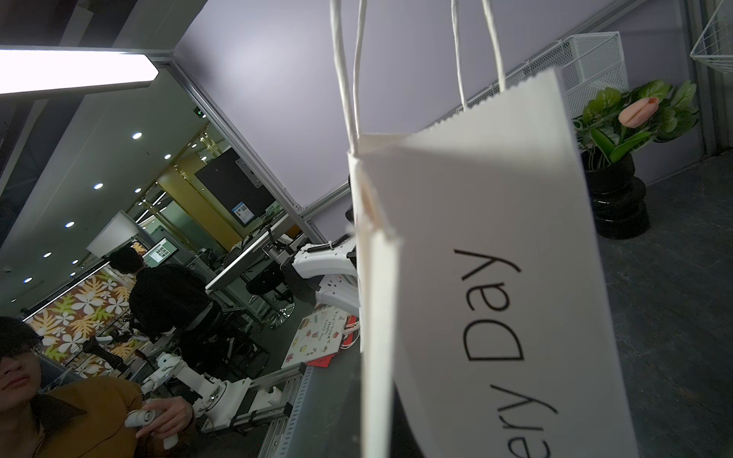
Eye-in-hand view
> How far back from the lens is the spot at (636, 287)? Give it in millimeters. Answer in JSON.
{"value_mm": 480}
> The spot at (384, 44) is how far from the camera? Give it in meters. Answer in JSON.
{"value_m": 0.604}
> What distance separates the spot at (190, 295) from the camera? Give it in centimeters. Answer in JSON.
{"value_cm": 246.3}
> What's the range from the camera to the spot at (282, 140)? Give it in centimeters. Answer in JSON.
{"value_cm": 76.4}
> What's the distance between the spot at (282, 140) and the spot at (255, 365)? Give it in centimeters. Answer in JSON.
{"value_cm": 269.6}
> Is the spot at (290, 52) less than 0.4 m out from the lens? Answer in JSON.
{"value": false}
